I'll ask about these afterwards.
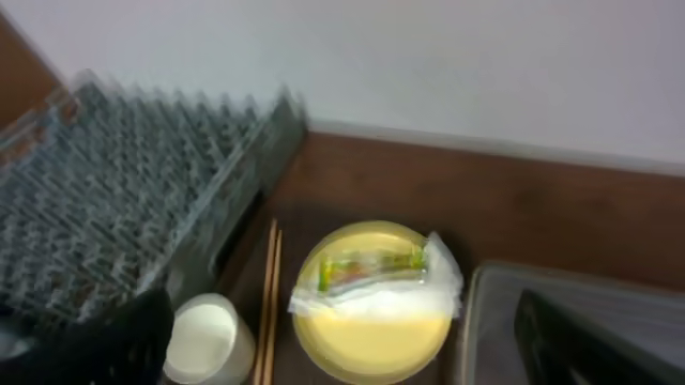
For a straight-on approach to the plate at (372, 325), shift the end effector 4 centimeters right and 24 centimeters down.
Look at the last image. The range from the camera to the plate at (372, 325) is 41 centimeters.
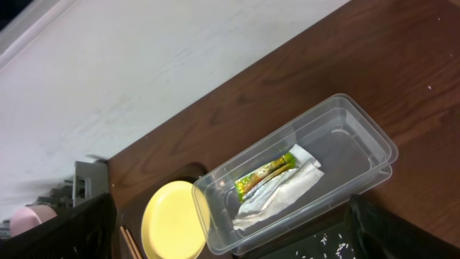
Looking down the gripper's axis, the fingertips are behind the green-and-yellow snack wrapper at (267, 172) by 31 centimeters.
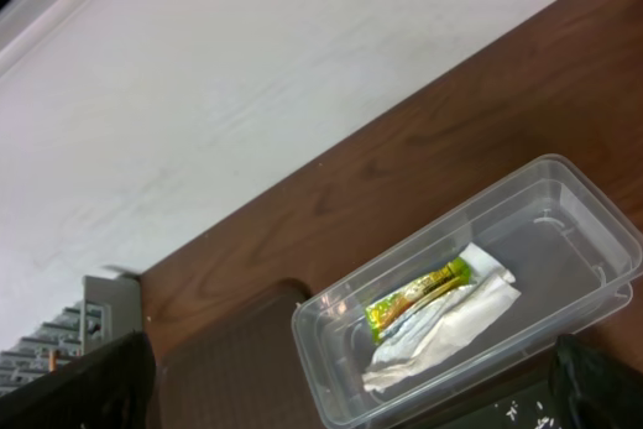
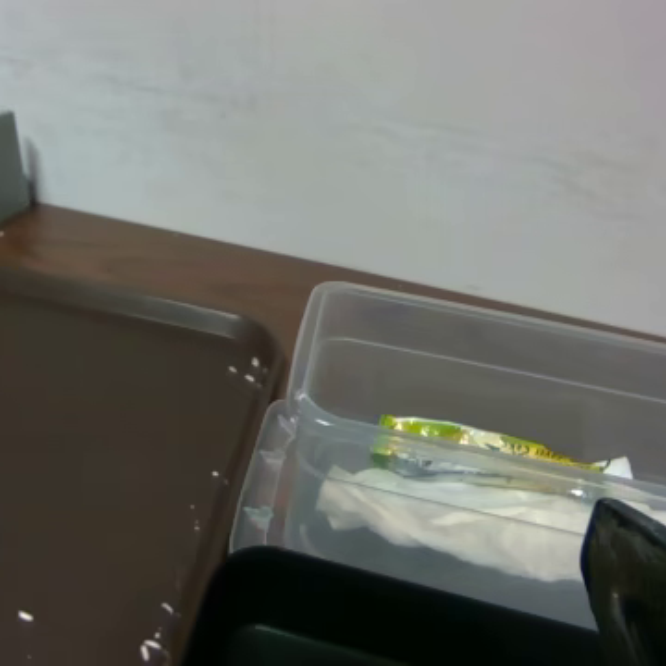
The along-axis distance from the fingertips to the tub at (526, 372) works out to 24 centimeters.
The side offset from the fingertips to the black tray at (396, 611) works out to 5 centimeters right.
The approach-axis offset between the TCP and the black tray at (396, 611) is 10 centimeters.
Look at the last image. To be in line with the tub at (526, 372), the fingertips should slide 14 centimeters right.
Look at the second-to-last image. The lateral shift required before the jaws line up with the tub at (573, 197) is 21 centimeters right.
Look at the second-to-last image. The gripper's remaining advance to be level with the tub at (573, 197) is 28 centimeters.
